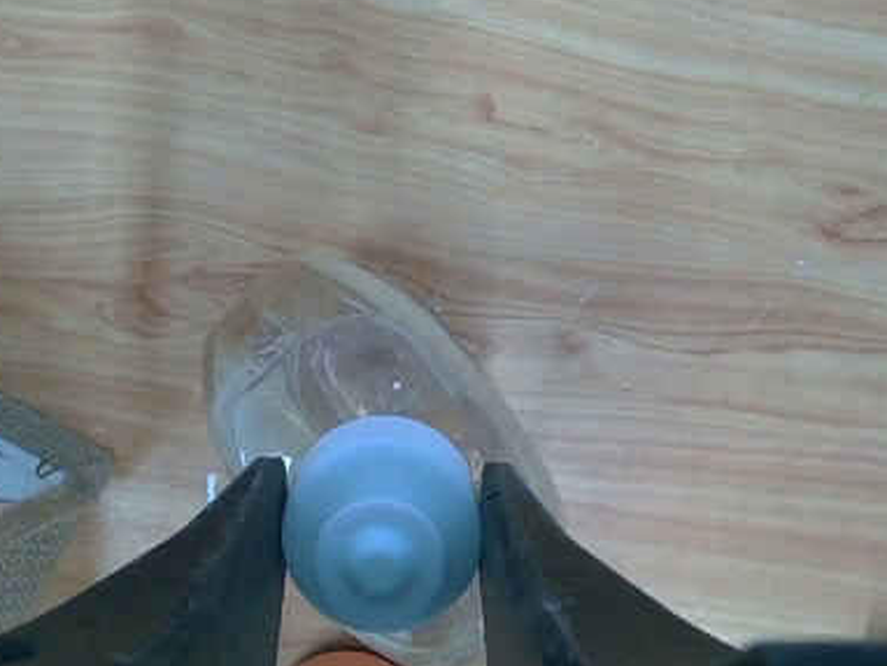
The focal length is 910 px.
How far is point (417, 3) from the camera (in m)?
0.296
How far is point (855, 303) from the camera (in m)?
0.309
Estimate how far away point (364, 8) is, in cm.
29.7
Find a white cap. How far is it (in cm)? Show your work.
Pixel: (380, 529)
Edges: (381, 417), (381, 632)
Apparent size = 632 - 417 = 215 px
Actual size ≈ 3.1 cm
Distance = focal length * actual size / apparent size = 910 * 3.1 / 215 = 13.1 cm
